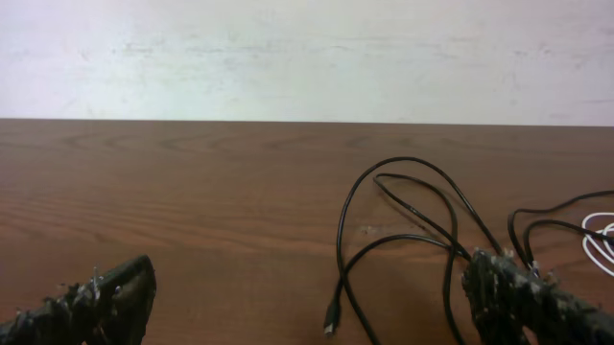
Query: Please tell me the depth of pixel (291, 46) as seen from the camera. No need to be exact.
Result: approximately 22 inches
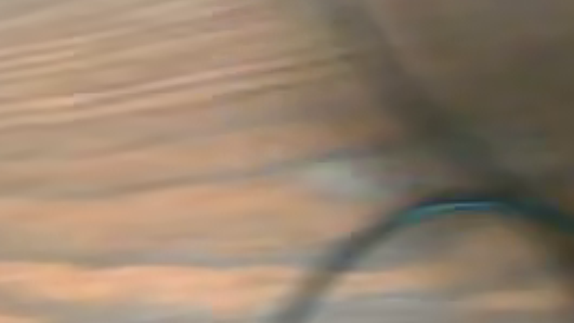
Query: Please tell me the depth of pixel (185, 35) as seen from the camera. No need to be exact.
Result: approximately 10 inches
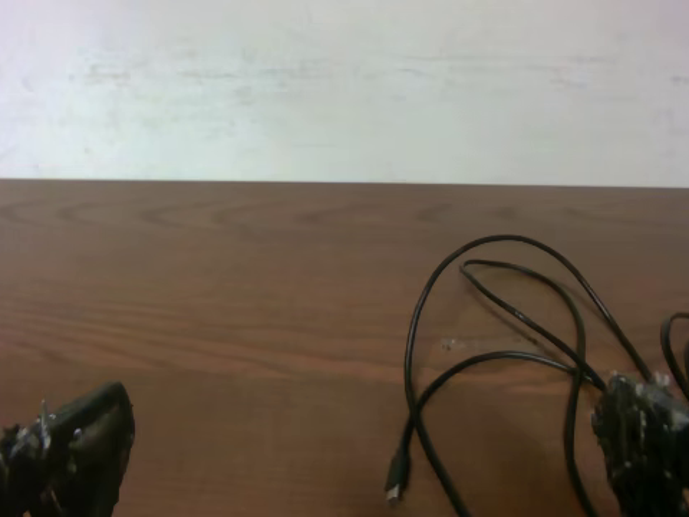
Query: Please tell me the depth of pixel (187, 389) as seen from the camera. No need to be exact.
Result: approximately 13 inches
